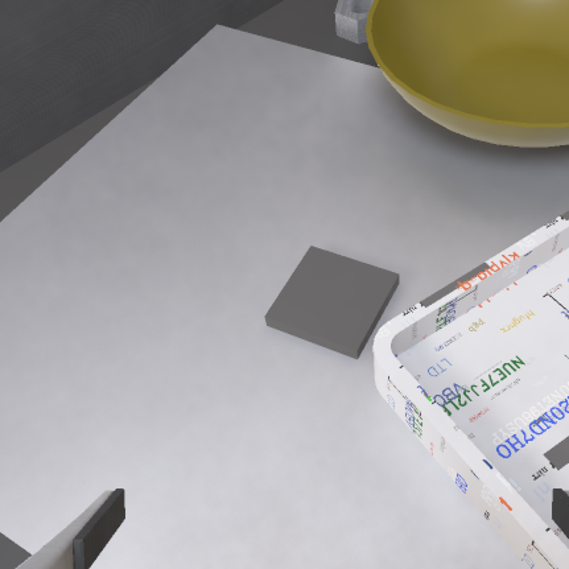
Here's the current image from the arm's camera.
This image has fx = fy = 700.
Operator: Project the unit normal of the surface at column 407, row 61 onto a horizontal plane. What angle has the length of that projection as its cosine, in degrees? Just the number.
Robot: 48
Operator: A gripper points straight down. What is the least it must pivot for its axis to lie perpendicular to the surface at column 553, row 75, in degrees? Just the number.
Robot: 0
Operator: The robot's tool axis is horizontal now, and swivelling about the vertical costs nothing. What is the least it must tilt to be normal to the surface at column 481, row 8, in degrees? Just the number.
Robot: 50
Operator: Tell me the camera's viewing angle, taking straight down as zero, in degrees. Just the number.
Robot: 39
